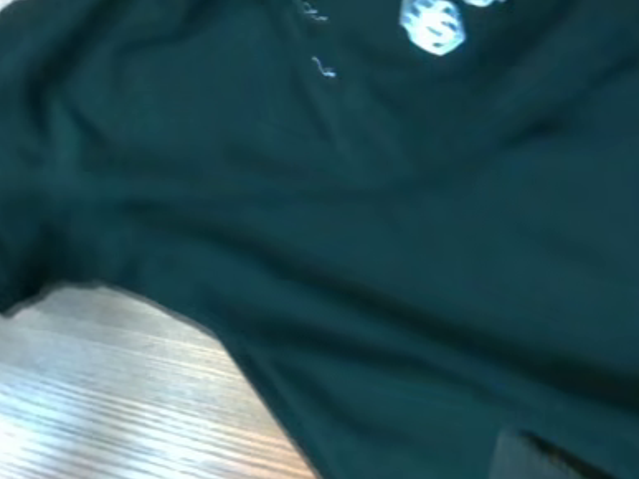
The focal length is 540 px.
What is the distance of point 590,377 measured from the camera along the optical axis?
0.969 ft

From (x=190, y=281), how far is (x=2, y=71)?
0.170 m

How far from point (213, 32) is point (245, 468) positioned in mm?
263

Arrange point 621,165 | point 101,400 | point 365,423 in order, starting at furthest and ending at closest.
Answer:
point 101,400
point 365,423
point 621,165

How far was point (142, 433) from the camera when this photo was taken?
33.4 cm

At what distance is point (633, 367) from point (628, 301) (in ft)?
0.112

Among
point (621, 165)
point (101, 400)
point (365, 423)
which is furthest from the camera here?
point (101, 400)

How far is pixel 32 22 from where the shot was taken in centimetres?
29.9

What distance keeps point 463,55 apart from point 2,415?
14.75 inches

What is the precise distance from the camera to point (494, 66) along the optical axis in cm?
29.1

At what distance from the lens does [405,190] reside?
0.302 metres

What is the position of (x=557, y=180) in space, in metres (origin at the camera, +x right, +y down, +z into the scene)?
(0.120, -0.030, 0.292)

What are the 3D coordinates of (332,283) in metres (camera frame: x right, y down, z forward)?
(0.007, 0.025, 0.310)

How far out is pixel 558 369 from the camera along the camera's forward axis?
297mm

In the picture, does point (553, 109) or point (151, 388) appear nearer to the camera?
point (553, 109)

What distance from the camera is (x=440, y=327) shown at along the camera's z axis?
0.304m

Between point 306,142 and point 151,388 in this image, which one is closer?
point 306,142

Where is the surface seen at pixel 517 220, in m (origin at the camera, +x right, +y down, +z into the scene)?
(0.102, -0.010, 0.296)

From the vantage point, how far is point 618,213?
0.950 feet

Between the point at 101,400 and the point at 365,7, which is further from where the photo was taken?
the point at 101,400

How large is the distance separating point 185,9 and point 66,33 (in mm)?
72

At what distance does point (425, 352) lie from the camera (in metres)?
0.306

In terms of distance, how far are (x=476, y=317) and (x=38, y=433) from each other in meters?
0.297
